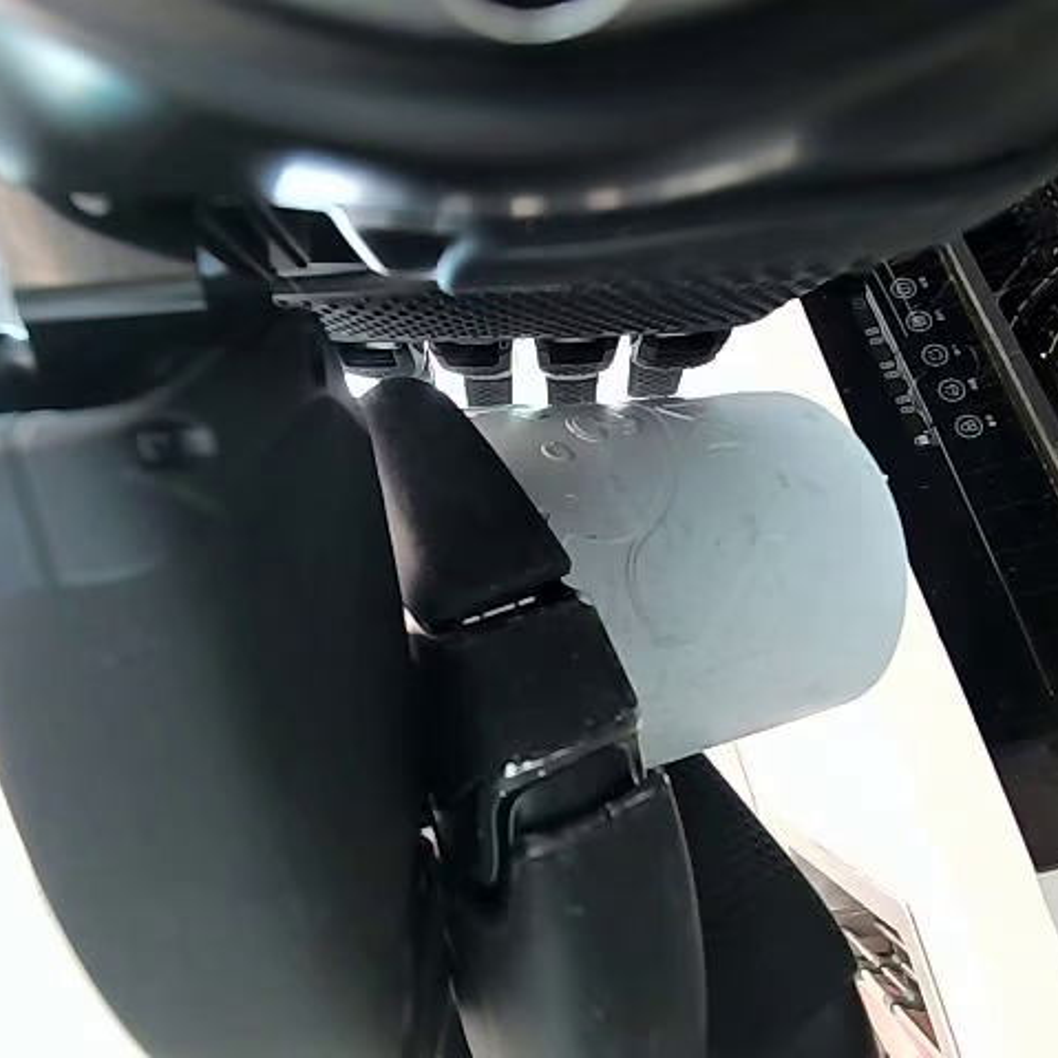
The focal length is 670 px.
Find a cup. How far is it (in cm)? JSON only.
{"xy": [729, 559], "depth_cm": 10.4}
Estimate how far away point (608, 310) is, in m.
0.08
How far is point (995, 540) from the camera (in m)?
0.38
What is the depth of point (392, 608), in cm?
6.2
